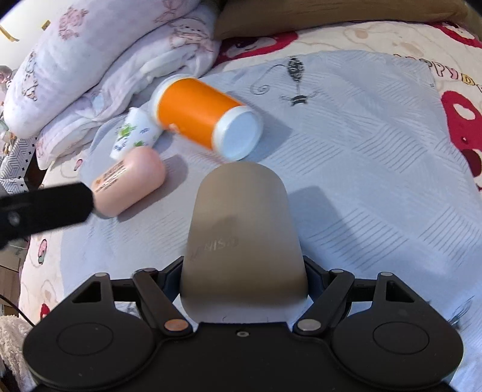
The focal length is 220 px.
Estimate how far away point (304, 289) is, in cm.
10.4
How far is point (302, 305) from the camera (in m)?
0.104
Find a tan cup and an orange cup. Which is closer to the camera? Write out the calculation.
Tan cup: at (241, 229), depth ≈ 11.2 cm
Orange cup: at (193, 109), depth ≈ 23.1 cm
Comparison: 11.2 < 23.1
Closer to the camera: tan cup
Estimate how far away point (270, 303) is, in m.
0.098
